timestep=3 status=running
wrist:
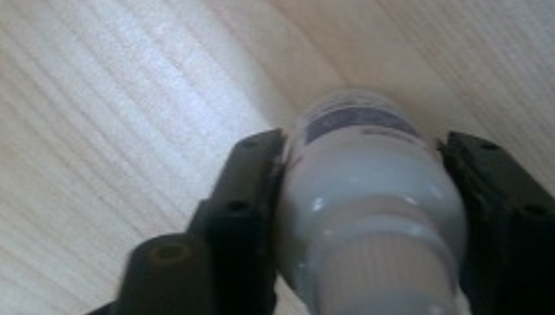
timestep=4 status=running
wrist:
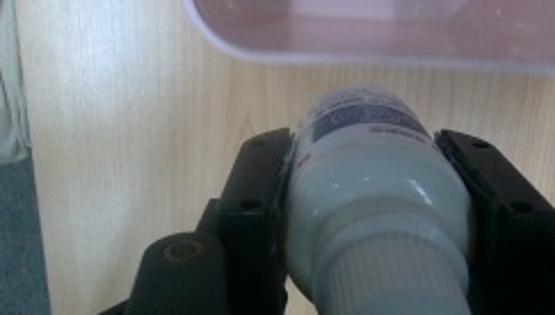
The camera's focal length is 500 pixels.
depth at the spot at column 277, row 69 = 29 cm
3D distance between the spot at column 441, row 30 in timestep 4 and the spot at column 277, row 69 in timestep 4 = 10 cm
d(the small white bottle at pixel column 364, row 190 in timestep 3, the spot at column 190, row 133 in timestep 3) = 6 cm
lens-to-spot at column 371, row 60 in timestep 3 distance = 11 cm
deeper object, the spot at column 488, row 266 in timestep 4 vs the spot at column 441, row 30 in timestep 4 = the spot at column 441, row 30 in timestep 4
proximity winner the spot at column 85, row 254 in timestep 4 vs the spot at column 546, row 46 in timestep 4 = the spot at column 546, row 46 in timestep 4
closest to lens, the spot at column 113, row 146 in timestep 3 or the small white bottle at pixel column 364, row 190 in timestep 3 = the small white bottle at pixel column 364, row 190 in timestep 3
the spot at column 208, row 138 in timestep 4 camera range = 31 cm
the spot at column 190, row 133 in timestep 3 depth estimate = 12 cm
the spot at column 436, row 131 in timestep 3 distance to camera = 12 cm
